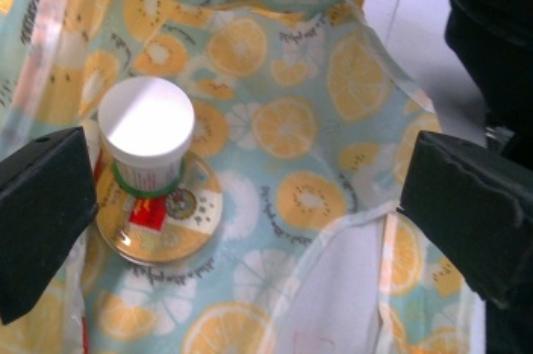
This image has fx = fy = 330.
width of the white-capped jar located at [146, 112] in scene: 36 millimeters
dist the round tin lid located at [155, 229] to the white-capped jar located at [146, 112]: 64 millimeters
closer one (the white-capped jar located at [146, 112], the round tin lid located at [155, 229]): The white-capped jar
